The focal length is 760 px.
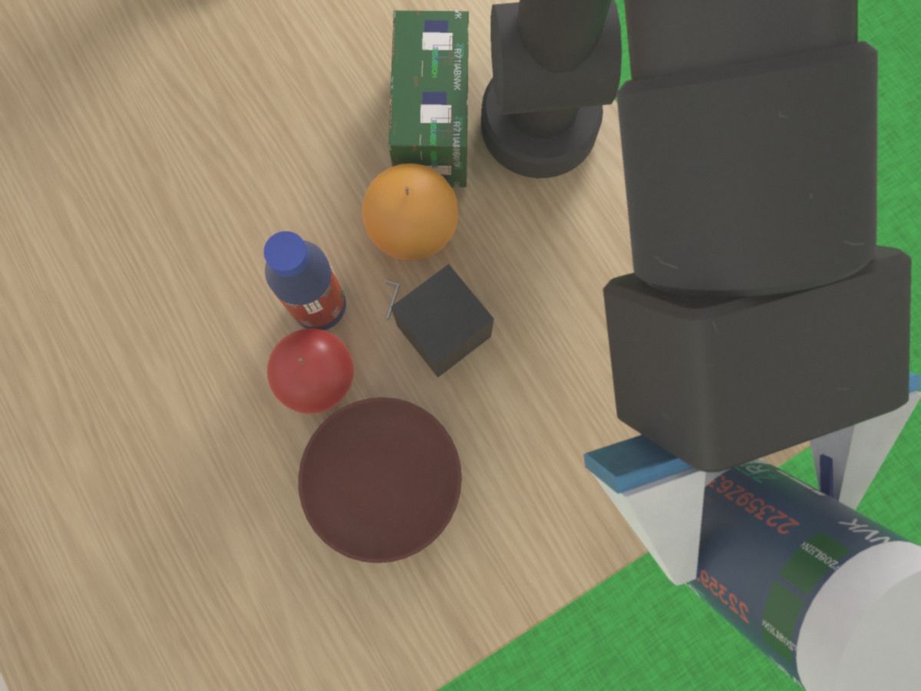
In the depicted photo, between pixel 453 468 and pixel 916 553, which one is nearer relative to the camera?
pixel 916 553

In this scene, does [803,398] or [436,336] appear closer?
[803,398]

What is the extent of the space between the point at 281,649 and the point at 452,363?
26.5 centimetres

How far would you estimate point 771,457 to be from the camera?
0.635m

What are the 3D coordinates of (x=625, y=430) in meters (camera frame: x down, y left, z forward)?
(0.071, -0.139, 0.640)

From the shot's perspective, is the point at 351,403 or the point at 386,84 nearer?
the point at 351,403

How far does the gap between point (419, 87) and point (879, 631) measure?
53.1cm

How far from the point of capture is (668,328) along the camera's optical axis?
22.4cm

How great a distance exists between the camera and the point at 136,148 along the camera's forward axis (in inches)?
27.63

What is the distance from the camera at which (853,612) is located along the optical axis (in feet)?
0.700

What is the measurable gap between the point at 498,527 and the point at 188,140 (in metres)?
0.448

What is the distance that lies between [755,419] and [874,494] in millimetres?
1353

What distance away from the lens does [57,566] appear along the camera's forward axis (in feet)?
2.017

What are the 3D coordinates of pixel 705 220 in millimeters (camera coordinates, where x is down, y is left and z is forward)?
(-35, -69, 213)

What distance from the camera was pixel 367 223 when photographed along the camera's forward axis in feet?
2.065

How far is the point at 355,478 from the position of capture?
2.057 ft

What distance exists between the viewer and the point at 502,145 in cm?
66.6
